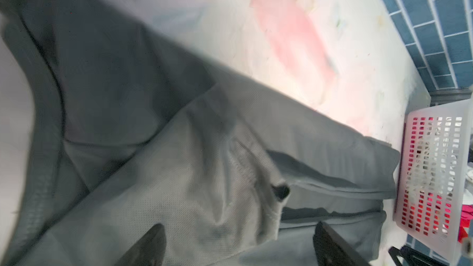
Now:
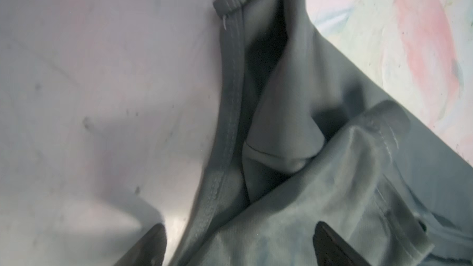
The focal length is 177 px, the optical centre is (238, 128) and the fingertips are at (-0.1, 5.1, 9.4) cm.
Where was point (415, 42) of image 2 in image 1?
[281, 39]
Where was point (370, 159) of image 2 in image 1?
[207, 136]
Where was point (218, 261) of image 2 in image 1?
[52, 256]
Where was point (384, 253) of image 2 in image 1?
[258, 219]
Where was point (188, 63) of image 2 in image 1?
out of view
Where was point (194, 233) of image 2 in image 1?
[23, 234]
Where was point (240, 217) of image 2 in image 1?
[76, 208]
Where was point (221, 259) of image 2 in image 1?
[55, 254]
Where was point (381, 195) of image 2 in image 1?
[247, 167]
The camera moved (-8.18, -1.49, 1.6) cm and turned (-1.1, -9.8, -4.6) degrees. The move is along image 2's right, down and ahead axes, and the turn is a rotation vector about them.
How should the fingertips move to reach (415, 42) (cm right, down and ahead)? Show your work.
In image 1: (281, 39)
Lens distortion: small
Corrected for the turn = (281, 39) rotated by (1.1, 9.8, 4.6) degrees = (323, 34)
Parallax in x = 323 − 415 = -92 px
Pixels from centre = 323 − 238 = 85 px
Depth = (focal length × move right − pixels from centre × move ahead) ÷ parallax = (177 × (-8.18) − 85 × 1.6) ÷ (-92) = (-1447.86 − 136) ÷ (-92) = -1583.86 ÷ (-92) = 17.2 cm
Right of the camera ≈ 17.2 cm
Down from the camera ≈ -7.9 cm
Offset = (right, down, depth) − fingertips = (17.2, -7.9, 17.2) − (-0.1, 5.1, 9.4) = (17.3, -13.0, 7.8) cm
Between the fingers? no
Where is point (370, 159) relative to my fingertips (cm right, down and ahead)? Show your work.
In image 1: (207, 136)
Lens distortion: small
Corrected for the turn = (207, 136) rotated by (1.1, 9.8, 4.6) degrees = (237, 131)
Parallax in x = 237 − 370 = -133 px
Pixels from centre = 237 − 238 = -1 px
Depth = (focal length × move right − pixels from centre × move ahead) ÷ parallax = (177 × (-8.18) − (-1) × 1.6) ÷ (-133) = (-1447.86 − (-1.6)) ÷ (-133) = -1446.26 ÷ (-133) = 10.9 cm
Right of the camera = (x − centre x) × depth ÷ focal length = (370 − 238) × 10.9 ÷ 177 = 8.1 cm
Down from the camera = (y − centre y) × depth ÷ focal length = (159 − 128) × 10.9 ÷ 177 = 1.9 cm
Offset = (right, down, depth) − fingertips = (8.1, 1.9, 10.9) − (-0.1, 5.1, 9.4) = (8.2, -3.2, 1.5) cm
Between the fingers? no
